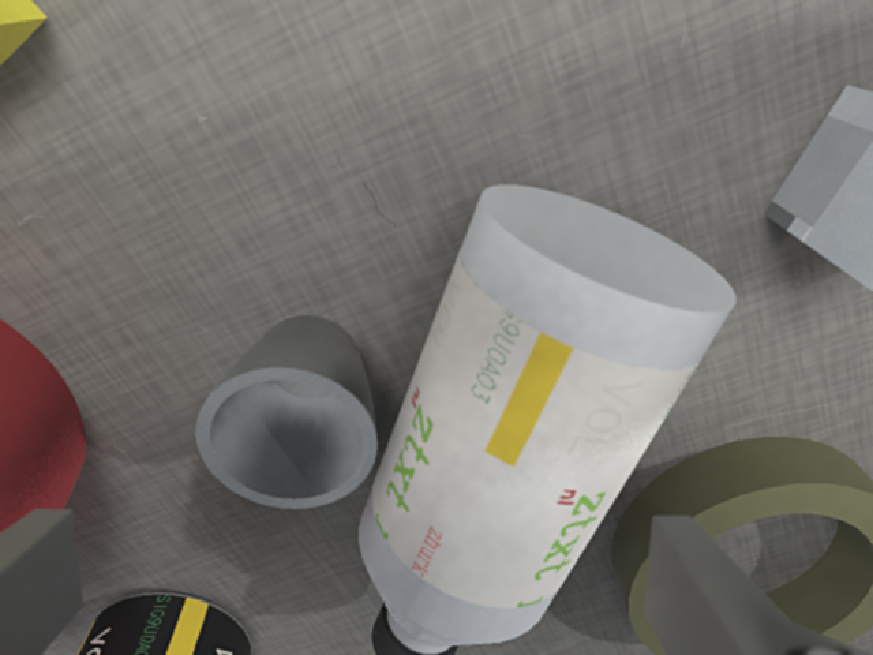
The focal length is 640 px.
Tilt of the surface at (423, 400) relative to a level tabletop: 71 degrees
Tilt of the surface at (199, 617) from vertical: 0 degrees
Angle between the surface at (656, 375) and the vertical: 69 degrees
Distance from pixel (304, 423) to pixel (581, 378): 10.1 cm
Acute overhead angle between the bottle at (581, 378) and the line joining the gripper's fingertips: 72 degrees
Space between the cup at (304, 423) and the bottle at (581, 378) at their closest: 0.5 cm
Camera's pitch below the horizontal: 61 degrees
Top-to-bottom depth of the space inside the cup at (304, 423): 3.9 cm
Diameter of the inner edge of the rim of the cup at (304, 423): 4.1 cm
